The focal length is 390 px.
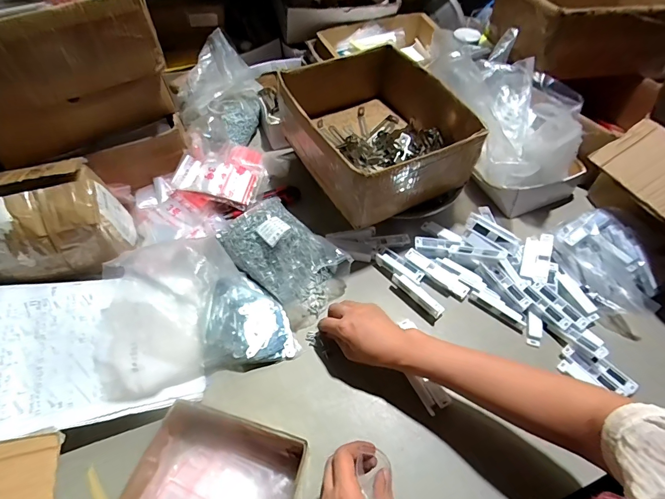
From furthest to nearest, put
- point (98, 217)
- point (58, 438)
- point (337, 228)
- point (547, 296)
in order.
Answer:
1. point (337, 228)
2. point (547, 296)
3. point (98, 217)
4. point (58, 438)

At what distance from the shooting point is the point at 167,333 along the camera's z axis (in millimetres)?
580

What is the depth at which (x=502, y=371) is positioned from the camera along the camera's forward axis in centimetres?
44.4

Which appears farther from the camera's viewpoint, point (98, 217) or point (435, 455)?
point (98, 217)

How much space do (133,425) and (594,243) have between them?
73.9 centimetres

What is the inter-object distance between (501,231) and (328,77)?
0.41 metres

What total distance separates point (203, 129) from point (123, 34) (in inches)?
9.96

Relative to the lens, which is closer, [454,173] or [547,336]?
[547,336]

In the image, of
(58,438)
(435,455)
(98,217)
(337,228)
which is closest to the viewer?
(58,438)

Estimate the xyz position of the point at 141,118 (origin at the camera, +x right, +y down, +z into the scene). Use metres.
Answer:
(-0.337, -0.230, 0.682)

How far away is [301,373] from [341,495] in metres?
0.21

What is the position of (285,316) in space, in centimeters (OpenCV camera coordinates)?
(-7.2, 10.3, 59.5)

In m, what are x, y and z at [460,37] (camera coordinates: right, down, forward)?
(0.301, -0.497, 0.909)

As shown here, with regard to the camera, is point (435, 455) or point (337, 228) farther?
point (337, 228)

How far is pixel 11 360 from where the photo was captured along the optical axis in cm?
50.0

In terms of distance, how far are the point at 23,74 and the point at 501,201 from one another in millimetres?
786

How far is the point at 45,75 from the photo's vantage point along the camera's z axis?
541 millimetres

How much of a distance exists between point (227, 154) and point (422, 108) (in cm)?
39.6

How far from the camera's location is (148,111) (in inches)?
26.80

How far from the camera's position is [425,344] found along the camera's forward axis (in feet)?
1.64

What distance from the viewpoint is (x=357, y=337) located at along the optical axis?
516 millimetres

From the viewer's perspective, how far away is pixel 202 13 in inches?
35.18

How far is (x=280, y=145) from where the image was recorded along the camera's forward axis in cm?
84.6
